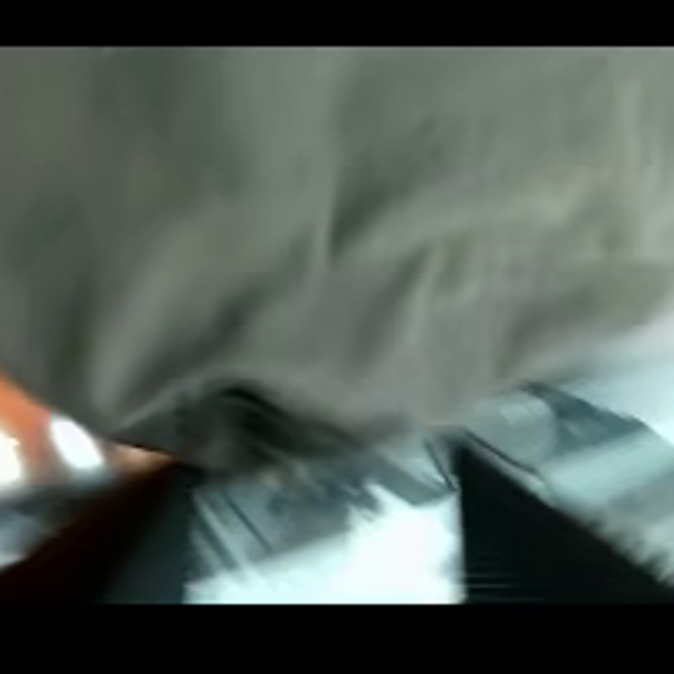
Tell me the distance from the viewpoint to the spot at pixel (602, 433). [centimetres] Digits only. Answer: 33.8
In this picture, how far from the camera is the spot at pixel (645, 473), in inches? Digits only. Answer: 15.3
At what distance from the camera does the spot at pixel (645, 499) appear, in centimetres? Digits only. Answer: 40.5
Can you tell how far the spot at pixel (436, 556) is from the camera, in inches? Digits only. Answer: 11.3
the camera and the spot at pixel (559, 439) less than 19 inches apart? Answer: yes
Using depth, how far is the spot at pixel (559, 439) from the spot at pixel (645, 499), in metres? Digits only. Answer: 0.117
